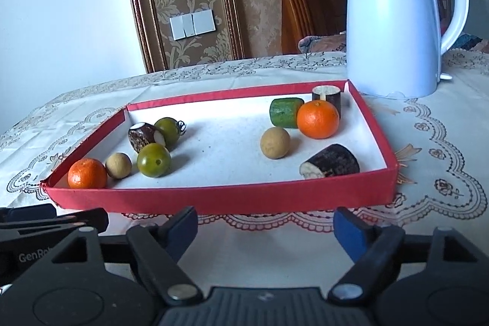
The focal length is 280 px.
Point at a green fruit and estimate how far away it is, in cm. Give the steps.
Pixel: (154, 159)
Edges: (154, 142), (154, 177)
Size in pixels = 177 - 142 = 35 px
Real size ≈ 3.5 cm
Distance from the camera = focal length · real size / size in pixels = 280 · 3.5 / 35 = 28.0 cm
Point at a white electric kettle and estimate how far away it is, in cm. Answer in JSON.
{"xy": [398, 17], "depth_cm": 32.8}
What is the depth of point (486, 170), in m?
0.201
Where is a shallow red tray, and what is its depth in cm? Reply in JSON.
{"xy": [217, 196], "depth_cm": 19.8}
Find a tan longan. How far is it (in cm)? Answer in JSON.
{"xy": [118, 165], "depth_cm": 26.5}
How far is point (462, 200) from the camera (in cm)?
18.0
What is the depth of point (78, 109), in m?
0.560
